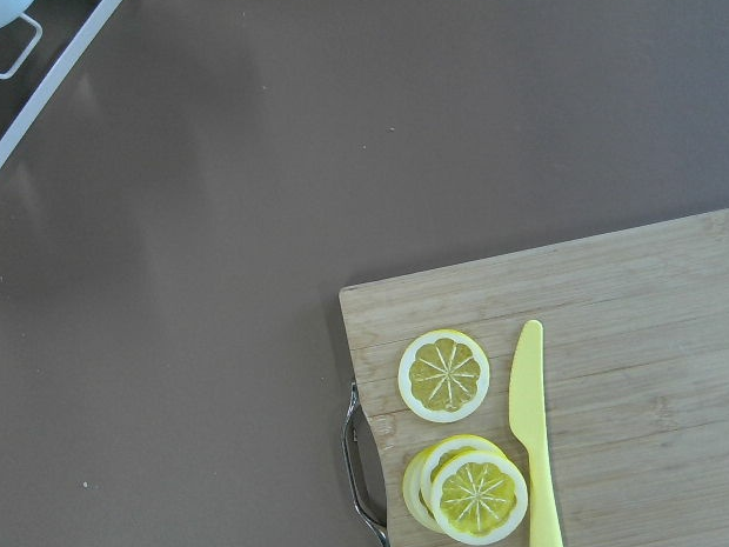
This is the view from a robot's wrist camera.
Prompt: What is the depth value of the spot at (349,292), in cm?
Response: 35.1 centimeters

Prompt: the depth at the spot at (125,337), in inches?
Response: 14.6 inches

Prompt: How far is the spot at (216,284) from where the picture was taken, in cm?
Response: 37.0 centimeters

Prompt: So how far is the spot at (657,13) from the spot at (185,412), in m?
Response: 0.412 meters

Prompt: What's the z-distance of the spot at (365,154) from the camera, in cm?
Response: 36.8 centimeters

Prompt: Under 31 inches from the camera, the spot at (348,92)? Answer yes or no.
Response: yes

